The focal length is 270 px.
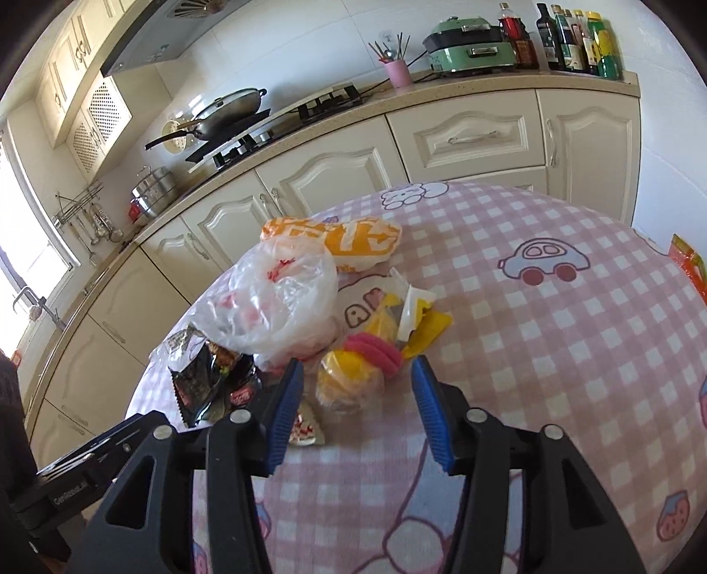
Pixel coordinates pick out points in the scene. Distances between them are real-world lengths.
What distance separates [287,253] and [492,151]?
25.72 inches

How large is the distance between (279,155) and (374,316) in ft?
2.27

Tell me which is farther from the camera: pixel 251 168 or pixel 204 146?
pixel 204 146

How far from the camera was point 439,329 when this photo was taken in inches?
6.26

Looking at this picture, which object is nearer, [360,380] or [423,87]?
[360,380]

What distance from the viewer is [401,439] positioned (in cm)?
12.4

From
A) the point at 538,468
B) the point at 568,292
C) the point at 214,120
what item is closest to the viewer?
the point at 538,468

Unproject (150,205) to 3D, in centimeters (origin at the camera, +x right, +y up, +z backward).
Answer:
(-117.3, 51.4, -116.4)

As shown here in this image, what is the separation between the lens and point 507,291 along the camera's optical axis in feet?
0.52

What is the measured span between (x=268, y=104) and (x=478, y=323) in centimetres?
135.8

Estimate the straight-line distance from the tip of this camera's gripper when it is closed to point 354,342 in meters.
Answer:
0.02

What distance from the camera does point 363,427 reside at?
0.14m

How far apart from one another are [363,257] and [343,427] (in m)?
0.12

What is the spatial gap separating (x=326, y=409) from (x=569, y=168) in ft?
2.83

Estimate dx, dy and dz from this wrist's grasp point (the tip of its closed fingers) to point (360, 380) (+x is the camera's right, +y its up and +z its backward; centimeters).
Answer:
(0.1, -0.7, -0.4)

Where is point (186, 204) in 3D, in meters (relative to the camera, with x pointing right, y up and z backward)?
(-0.620, 0.335, -0.818)

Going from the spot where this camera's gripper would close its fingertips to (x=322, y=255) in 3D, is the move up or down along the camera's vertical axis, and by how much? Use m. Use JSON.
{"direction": "up", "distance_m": 0.066}

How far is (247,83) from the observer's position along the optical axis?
0.93 meters

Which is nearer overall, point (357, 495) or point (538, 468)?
point (538, 468)

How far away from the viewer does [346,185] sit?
2.391ft

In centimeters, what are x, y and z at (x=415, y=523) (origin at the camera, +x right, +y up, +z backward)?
(2.7, -10.4, -8.9)

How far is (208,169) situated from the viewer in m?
1.29

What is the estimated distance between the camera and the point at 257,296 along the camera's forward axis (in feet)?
0.57

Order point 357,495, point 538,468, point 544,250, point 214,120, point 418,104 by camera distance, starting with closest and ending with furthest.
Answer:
point 538,468
point 357,495
point 544,250
point 418,104
point 214,120

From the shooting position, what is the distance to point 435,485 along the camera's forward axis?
0.10m

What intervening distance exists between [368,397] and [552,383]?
0.10 meters

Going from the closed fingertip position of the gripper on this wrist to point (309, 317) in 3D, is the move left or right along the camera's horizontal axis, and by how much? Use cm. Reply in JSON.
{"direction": "left", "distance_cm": 2.7}
